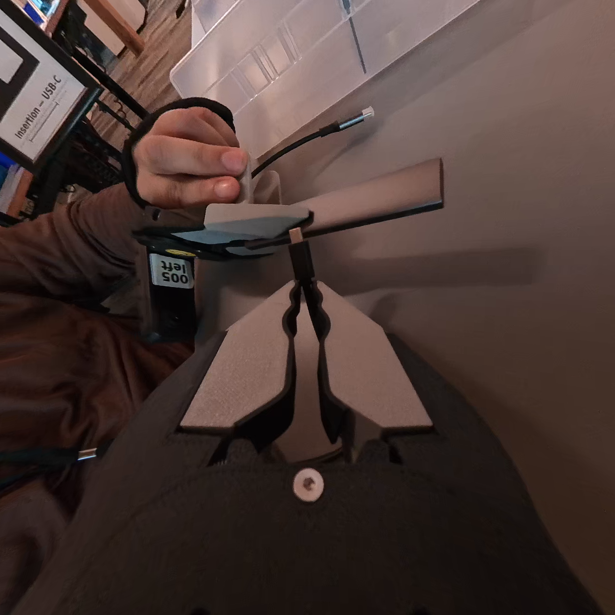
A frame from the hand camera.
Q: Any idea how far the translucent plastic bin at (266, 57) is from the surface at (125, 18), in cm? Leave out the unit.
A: 593.1
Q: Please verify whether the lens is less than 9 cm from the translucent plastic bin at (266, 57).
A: no
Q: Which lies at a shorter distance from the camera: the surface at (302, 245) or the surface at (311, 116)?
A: surface at (302, 245)
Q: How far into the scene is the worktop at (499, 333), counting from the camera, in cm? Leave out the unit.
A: 13.7
